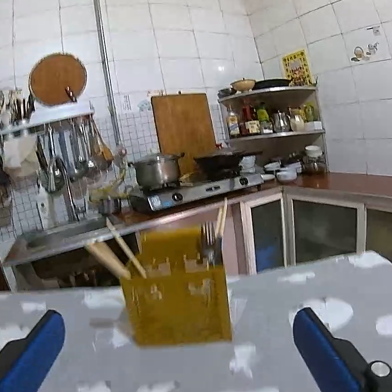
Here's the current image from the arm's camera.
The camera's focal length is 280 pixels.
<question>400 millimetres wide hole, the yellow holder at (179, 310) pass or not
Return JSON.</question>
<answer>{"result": true}</answer>
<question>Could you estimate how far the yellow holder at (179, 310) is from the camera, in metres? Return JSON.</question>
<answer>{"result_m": 0.395}</answer>
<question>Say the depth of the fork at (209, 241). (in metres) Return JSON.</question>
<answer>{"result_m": 0.433}</answer>
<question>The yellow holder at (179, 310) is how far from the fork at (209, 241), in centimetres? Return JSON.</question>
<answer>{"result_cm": 11.5}</answer>
